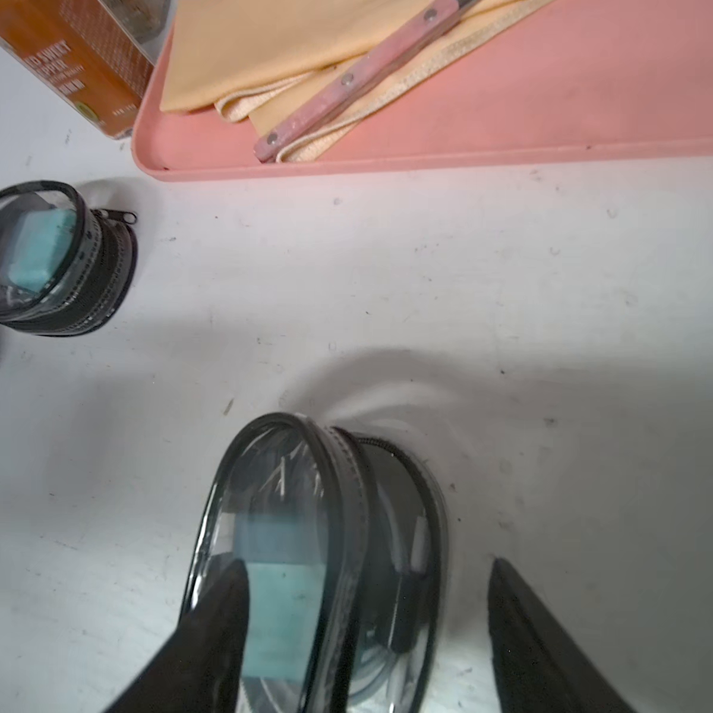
- Is the target, the pink tray @ (607,78), left or right of where the fingers are?
(A) left (B) right
- B
- how far do the fingers have to go forward to get to the pink tray @ (607,78)
(A) 0.267 m (B) 0.541 m (C) 0.132 m (D) 0.065 m
- C
- wrist cam: the pink tray @ (607,78) above or below the jaws' center line, how far
(A) 0.109 m up (B) 0.109 m down
- A
